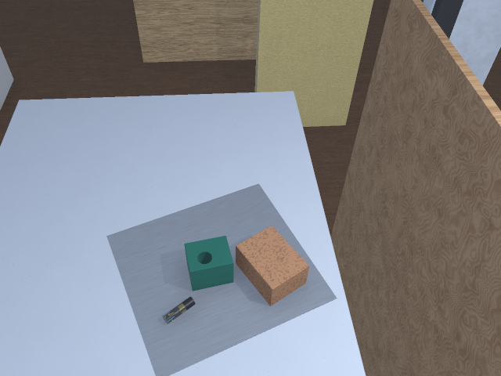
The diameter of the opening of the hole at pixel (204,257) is 3 centimeters.
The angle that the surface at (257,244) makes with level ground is 0 degrees.
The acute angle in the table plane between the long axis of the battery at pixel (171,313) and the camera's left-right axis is 41 degrees.
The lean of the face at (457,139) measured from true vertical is 0 degrees.
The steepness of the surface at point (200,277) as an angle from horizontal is 90 degrees.
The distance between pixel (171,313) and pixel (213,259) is 13 centimeters.
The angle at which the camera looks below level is 47 degrees.
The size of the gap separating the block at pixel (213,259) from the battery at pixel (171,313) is 2 centimeters.
